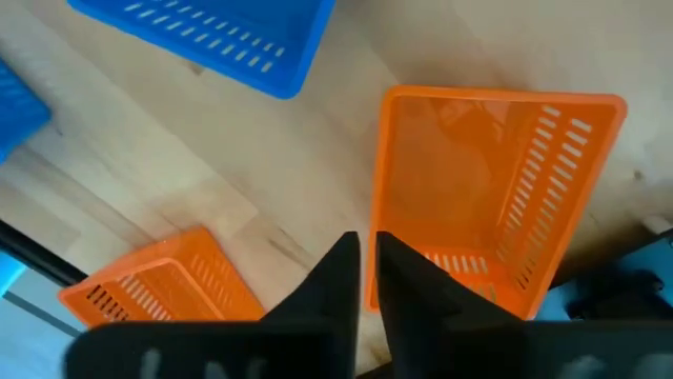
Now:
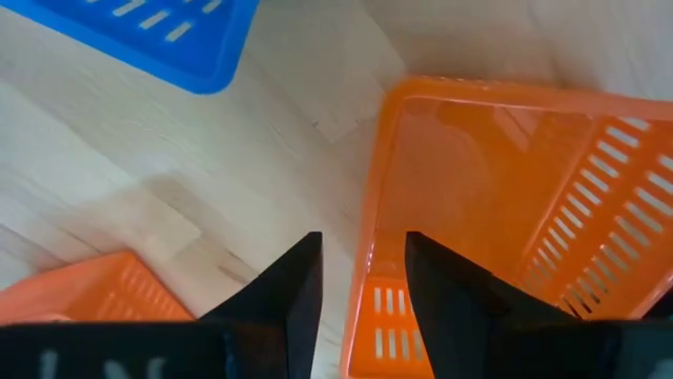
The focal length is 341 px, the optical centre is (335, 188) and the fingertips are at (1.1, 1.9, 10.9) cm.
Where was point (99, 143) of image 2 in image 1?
[191, 143]
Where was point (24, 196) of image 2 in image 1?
[135, 186]
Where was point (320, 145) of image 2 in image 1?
[346, 139]
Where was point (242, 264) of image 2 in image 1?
[286, 237]
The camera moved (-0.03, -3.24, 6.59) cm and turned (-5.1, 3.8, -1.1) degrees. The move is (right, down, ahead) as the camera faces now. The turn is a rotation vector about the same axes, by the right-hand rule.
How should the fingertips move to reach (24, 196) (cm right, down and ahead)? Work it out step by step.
Same point in image 1: (135, 186)
Lens distortion: small
Without the rotation = (135, 186) rotated by (5.1, -3.8, 1.1) degrees = (103, 151)
Disparity in x = 103 - 24 = 79 px
Pixels from centre = 103 - 335 = -232 px
Depth = (focal length * move right - pixels from centre * move ahead) / disparity = (341 * (-0.03) - (-232) * 6.59) / 79 = (-10.23 - (-1528.88)) / 79 = 1518.65 / 79 = 19.2 cm
Right of the camera: about -17.8 cm
Down from the camera: about 0.5 cm
From the fingertips = (right, down, depth) - fingertips = (-17.8, 0.5, 19.2) - (1.1, 1.9, 10.9) = (-18.9, -1.4, 8.3) cm
If I closed now, would that point be between the fingertips? no
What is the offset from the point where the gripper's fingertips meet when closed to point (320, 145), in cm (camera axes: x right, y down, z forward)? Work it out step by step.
Same point in image 1: (346, 139)
Lens distortion: small
Without the rotation = (346, 139) rotated by (5.1, -3.8, 1.1) degrees = (325, 108)
Disparity in y = 108 - 145 = -37 px
Pixels from centre = 108 - 188 = -80 px
Depth = (focal length * move down - pixels from centre * move ahead) / disparity = (341 * (-3.24) - (-80) * 6.59) / (-37) = (-1104.84 - (-527.2)) / (-37) = -577.64 / (-37) = 15.6 cm
Right of the camera = (x - centre x) * depth / focal length = (320 - 335) * 15.6 / 341 = -0.7 cm
Down from the camera = (y - centre y) * depth / focal length = (145 - 188) * 15.6 / 341 = -2.0 cm
From the fingertips = (right, down, depth) - fingertips = (-0.7, -2.0, 15.6) - (1.1, 1.9, 10.9) = (-1.8, -3.9, 4.7) cm
If I closed now, would that point be between the fingertips? no
